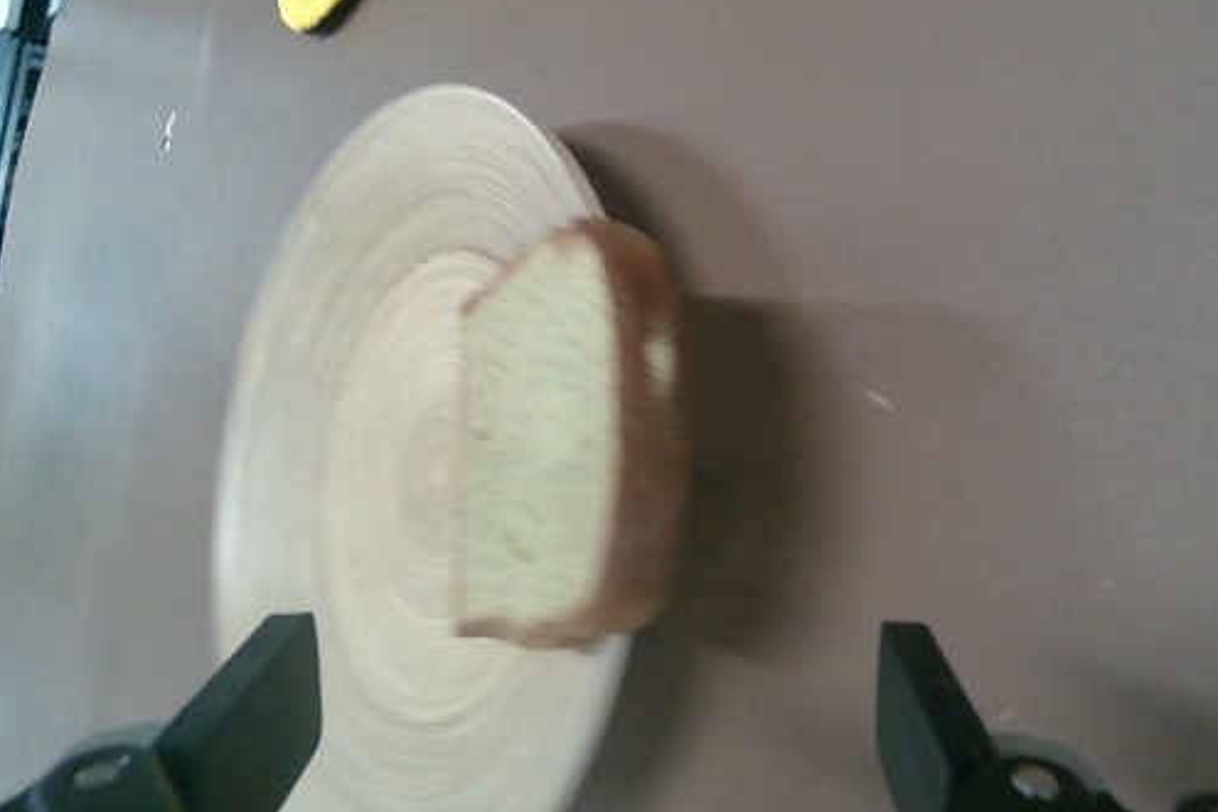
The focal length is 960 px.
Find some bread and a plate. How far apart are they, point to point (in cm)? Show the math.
Bread: pixel (574, 488), depth ≈ 23.0 cm
Plate: pixel (458, 744), depth ≈ 31.8 cm
Offset in the image plane ≈ 11.4 cm
Depth offset = 31.8 − 23.0 = 8.8 cm
Total distance = √(offset in the image plane² + depth offset²) = √(11.4² + 8.8²) = 14.4 cm
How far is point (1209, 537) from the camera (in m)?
0.19
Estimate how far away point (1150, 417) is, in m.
0.20
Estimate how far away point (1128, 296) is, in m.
0.21
